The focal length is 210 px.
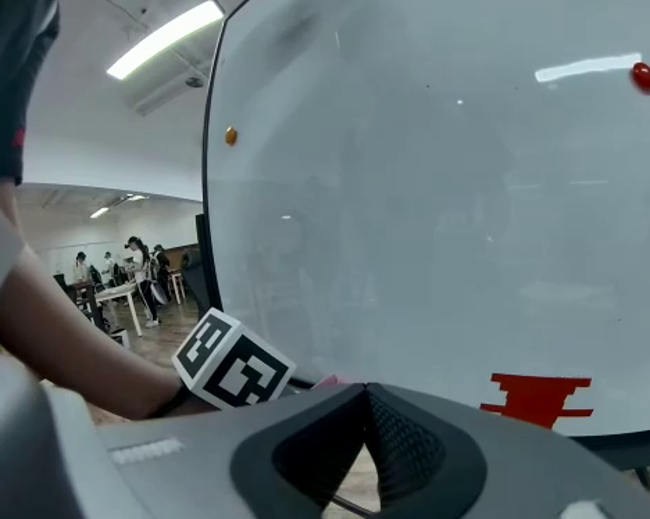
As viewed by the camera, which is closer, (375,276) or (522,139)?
(522,139)

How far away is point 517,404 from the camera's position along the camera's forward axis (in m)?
0.129

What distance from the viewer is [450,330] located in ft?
0.578

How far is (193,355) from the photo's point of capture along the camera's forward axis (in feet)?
0.517

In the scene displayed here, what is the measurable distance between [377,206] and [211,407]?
0.240 metres

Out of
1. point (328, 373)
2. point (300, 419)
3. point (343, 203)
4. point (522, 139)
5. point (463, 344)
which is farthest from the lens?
point (328, 373)

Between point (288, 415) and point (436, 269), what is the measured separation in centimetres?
17.3

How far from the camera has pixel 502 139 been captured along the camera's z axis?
12.9 centimetres

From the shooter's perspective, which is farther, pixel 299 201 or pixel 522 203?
pixel 299 201

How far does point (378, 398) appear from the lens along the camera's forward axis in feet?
0.262

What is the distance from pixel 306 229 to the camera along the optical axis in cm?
27.6

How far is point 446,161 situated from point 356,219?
4.32 inches

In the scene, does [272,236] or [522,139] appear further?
[272,236]

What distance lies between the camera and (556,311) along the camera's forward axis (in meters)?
0.111

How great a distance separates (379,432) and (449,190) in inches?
7.51

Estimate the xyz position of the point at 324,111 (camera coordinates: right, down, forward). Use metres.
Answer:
(-0.007, -0.184, 0.237)

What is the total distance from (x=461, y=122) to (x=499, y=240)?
11.3 cm

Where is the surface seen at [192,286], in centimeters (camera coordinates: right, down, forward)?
(-122.2, 22.6, 181.6)

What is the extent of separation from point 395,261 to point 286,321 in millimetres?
205

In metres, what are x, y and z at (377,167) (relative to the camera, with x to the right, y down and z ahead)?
(0.051, -0.097, 0.206)

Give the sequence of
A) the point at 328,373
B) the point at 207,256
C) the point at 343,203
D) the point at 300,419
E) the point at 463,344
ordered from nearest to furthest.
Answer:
the point at 300,419, the point at 463,344, the point at 343,203, the point at 328,373, the point at 207,256

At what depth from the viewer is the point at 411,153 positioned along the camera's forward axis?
182 mm

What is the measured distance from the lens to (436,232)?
0.177 m
